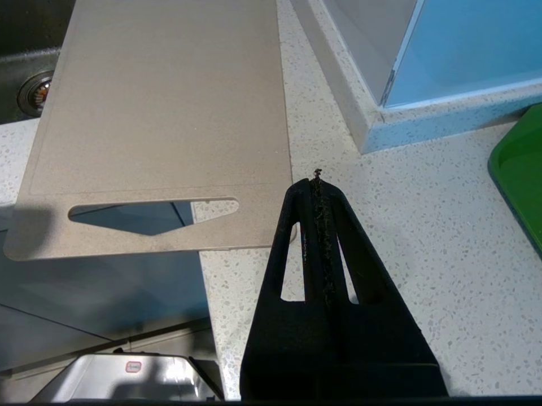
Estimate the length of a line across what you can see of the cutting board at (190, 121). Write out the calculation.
Real span: about 24.9 cm
Edges: (37, 130), (285, 117)
Span in the image = sqrt((285 - 37)^2 + (130 - 117)^2) = 248 px
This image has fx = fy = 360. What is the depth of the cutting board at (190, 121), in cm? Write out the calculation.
Distance from the camera = focal length * real span / span in the image = 360 * 24.9 / 248 = 36.1 cm
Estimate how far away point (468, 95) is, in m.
0.34
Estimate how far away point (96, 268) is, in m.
0.52
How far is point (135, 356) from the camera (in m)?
0.85
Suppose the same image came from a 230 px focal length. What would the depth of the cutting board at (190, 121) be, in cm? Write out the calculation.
Distance from the camera = focal length * real span / span in the image = 230 * 24.9 / 248 = 23.1 cm
